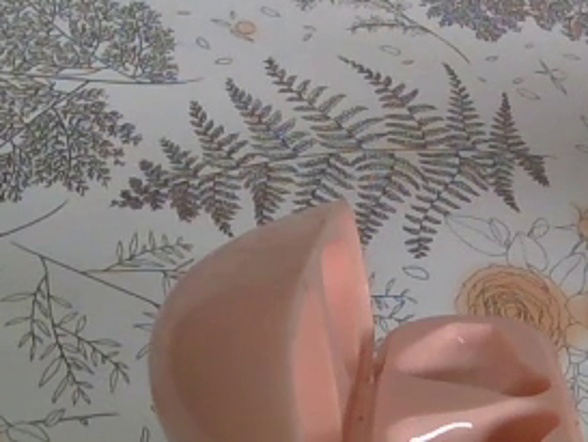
<question>Determine whether the surface at <240, 171> is positioned farther from the camera than the surface at <76, 343>.
Options: Yes | No</question>
<answer>Yes</answer>
<question>Tell me the distance from the viewpoint to the surface at <76, 326>.
Options: 26.6 centimetres | 7.2 centimetres | 13.8 centimetres | 51.3 centimetres</question>
<answer>26.6 centimetres</answer>
<question>Would the surface at <134, 257> be more than 47 centimetres from the camera in this shot?
Options: No | Yes</question>
<answer>No</answer>
